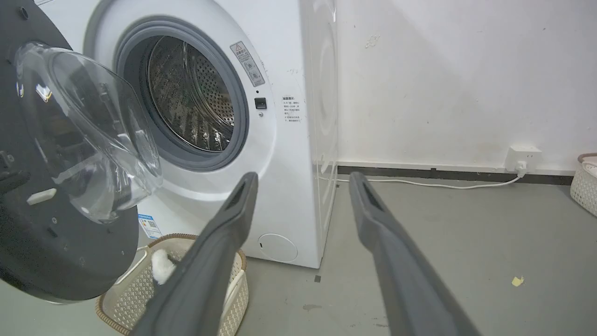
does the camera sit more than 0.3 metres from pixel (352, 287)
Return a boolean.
true
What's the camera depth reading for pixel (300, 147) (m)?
~0.454 metres
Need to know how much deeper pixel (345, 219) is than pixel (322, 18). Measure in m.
~0.304 metres
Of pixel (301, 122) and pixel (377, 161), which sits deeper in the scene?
pixel (377, 161)
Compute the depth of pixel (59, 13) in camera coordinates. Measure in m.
~0.459 metres
